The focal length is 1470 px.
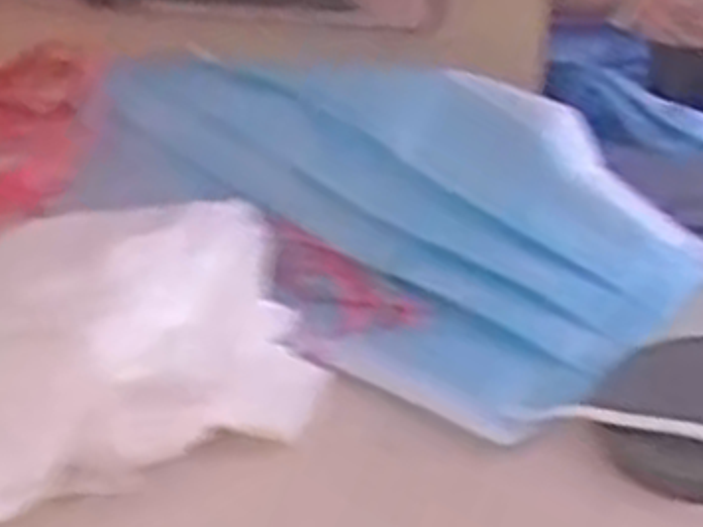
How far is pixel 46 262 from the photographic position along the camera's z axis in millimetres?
308

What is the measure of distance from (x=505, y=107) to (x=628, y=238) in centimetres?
4.5

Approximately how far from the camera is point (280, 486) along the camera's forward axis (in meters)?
0.28

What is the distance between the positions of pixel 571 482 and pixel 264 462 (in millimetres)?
60

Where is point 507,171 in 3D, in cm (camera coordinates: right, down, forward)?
(3.6, -2.1, 33.8)

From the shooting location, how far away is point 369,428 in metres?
0.30

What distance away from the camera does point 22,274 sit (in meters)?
0.30

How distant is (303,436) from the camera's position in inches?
11.62

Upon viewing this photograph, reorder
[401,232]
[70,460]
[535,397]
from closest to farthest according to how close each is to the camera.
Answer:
[70,460] < [535,397] < [401,232]

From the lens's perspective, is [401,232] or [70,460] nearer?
[70,460]

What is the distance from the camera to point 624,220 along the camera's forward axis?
33.5 centimetres

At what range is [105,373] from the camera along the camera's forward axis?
283mm

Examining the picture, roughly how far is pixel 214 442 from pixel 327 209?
0.263ft

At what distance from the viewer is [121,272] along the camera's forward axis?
30.8 centimetres

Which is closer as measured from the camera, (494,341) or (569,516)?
(569,516)

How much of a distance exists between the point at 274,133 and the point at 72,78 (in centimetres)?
8.9

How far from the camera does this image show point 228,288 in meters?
0.33

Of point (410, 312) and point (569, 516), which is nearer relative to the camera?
point (569, 516)

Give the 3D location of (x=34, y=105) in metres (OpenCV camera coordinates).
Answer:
(-0.089, -0.044, 0.425)

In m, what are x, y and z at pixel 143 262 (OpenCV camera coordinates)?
(-0.043, 0.000, 0.313)

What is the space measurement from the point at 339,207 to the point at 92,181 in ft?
0.24

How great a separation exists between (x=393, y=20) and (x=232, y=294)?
10.0cm

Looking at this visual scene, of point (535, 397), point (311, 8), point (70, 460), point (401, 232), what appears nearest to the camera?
point (70, 460)
